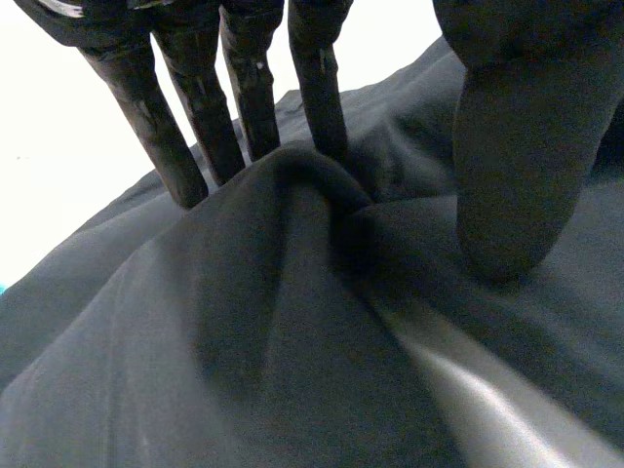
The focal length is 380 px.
### Along the viewing direction, how far away is the spot at pixel <99, 90>? I need it in cm. Tell me briefly.
Roughly 58.6 centimeters.

### Guess how far the spot at pixel <103, 176> is from the lens. I need it in cm. Tell me briefly.
I'd estimate 62.1 centimeters.

### How much farther away does the spot at pixel <138, 168> sit than the spot at pixel <9, 98>? I need it in cm. Tell me briefly.
10.6 centimeters more distance.

